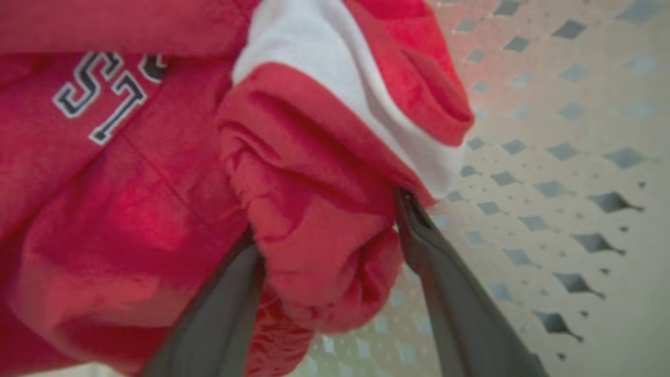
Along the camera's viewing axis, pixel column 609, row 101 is 7.2cm out.
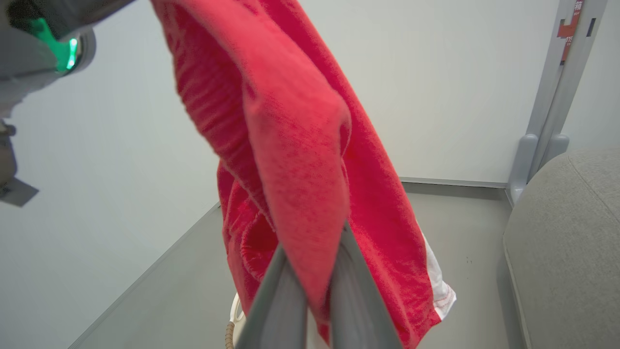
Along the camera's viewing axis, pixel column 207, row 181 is 83.6cm out.
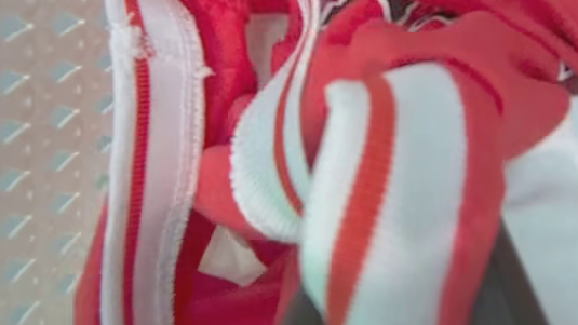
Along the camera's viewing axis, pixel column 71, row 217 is 15.5cm out.
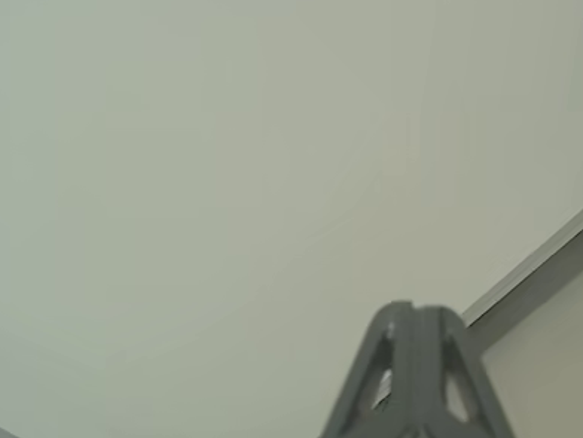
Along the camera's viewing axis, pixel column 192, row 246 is 86.1cm out.
